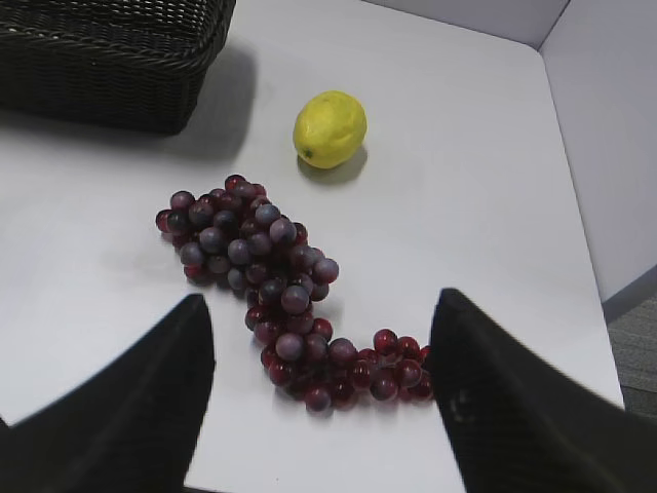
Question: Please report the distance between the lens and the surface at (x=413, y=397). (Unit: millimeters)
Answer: 327 mm

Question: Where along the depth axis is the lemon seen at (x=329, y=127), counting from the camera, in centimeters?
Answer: 40.7 cm

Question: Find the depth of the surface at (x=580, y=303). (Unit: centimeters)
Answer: 39.6 cm

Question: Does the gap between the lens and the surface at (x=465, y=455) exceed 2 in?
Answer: yes

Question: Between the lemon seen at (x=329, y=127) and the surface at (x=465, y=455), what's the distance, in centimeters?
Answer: 33.1 cm

